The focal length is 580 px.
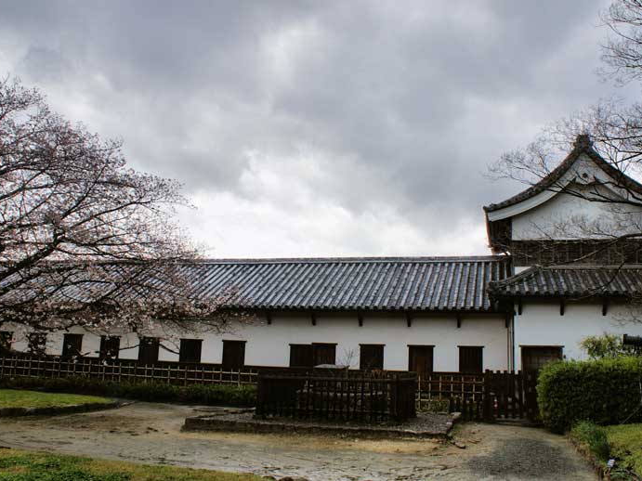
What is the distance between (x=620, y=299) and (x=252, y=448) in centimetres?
1193

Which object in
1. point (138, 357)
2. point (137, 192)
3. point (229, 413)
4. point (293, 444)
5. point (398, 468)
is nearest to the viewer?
point (398, 468)

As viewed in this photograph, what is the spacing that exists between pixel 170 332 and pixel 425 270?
9733mm

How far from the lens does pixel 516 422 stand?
1396 cm

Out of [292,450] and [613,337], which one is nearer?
[292,450]

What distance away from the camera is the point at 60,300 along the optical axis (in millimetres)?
17086

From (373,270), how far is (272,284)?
397 centimetres

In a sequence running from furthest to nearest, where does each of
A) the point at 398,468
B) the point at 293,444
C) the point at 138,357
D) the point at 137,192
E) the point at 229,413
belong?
1. the point at 138,357
2. the point at 137,192
3. the point at 229,413
4. the point at 293,444
5. the point at 398,468

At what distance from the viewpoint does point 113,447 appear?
949 centimetres

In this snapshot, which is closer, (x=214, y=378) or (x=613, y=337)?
(x=613, y=337)

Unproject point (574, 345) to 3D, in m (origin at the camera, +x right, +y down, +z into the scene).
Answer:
(7.32, 3.04, 16.45)

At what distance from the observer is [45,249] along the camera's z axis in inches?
635

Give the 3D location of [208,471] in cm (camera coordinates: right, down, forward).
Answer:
(-140, 287, 729)

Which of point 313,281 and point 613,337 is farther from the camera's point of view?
point 313,281

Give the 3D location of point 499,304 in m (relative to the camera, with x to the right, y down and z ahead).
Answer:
(5.49, 1.96, 17.64)

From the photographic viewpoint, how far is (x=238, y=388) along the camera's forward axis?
17.3 metres

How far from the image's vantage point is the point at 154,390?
18.2m

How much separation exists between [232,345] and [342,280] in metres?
4.63

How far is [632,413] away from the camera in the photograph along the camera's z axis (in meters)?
10.8

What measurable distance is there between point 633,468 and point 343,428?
17.5ft

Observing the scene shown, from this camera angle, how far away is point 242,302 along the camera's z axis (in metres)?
20.7

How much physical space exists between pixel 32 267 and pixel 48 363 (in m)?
5.35

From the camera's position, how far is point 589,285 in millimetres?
16679
